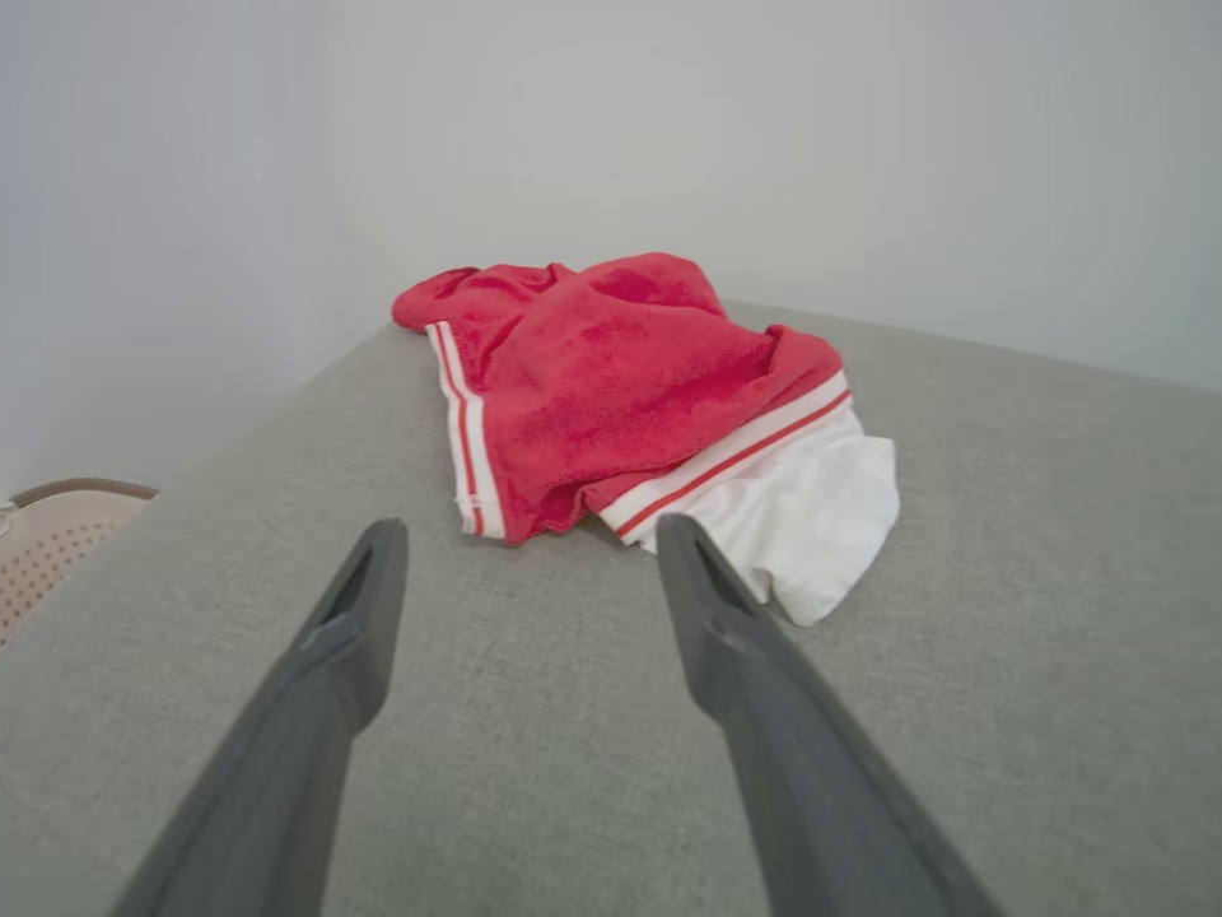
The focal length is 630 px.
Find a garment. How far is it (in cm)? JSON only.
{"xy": [637, 412], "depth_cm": 26.4}
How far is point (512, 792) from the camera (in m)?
0.195
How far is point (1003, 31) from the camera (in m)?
0.467
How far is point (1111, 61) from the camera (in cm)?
45.6
